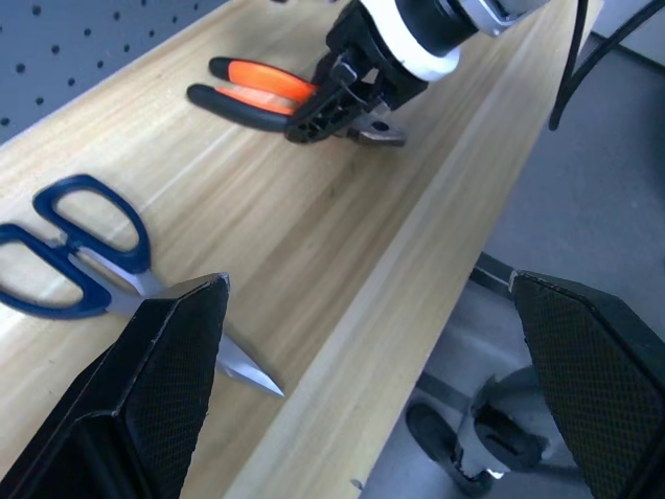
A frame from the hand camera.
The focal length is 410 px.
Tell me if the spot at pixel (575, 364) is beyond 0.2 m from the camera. Nope.
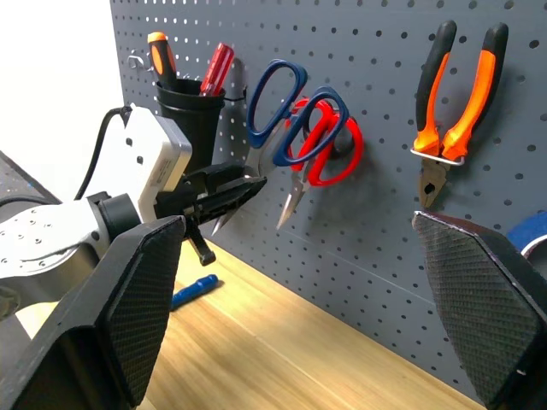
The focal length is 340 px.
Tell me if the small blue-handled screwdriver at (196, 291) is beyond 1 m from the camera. Nope.
